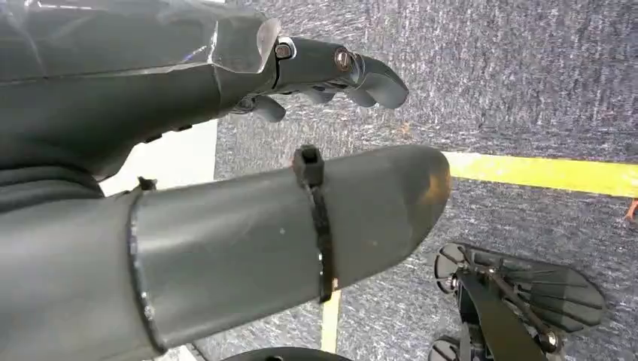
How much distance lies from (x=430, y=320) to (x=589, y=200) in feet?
1.130

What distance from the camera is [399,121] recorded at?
0.682 metres

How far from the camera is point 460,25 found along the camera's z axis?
59.4 cm

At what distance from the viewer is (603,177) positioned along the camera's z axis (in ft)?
1.500

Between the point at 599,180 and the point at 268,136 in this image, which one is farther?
the point at 268,136

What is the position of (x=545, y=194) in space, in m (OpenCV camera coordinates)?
(0.354, 0.019, 0.504)

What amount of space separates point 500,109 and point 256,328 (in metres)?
0.893

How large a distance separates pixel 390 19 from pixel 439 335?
2.142ft

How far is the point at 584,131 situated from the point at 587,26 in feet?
0.497

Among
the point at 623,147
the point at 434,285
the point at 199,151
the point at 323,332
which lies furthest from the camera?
the point at 199,151

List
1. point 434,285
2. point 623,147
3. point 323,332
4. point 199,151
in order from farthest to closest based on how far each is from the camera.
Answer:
1. point 199,151
2. point 323,332
3. point 434,285
4. point 623,147

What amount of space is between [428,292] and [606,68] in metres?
0.461

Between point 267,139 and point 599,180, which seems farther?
point 267,139

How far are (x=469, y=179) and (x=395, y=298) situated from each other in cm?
29.3

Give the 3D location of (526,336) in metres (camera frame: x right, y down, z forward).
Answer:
(0.195, 0.145, 0.303)

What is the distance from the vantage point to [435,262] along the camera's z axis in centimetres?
61.6

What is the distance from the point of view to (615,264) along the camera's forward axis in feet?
1.474

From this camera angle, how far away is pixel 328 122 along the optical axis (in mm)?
819

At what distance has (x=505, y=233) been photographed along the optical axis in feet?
1.783

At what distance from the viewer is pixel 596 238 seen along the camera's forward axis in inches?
18.20

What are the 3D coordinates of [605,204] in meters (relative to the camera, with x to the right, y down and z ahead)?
(0.405, 0.031, 0.456)

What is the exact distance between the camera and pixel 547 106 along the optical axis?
19.81 inches

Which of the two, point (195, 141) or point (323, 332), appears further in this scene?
point (195, 141)
